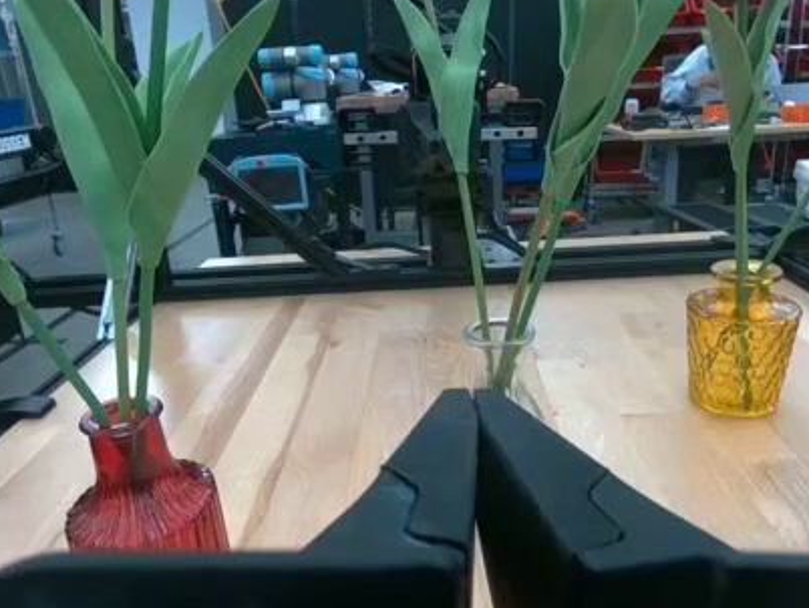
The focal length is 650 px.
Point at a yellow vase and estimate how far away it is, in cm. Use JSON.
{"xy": [739, 345], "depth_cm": 43.6}
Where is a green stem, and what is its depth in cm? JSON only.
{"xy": [149, 270], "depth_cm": 23.0}
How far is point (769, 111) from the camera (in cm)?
307.9
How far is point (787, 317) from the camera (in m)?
0.431
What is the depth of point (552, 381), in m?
0.517
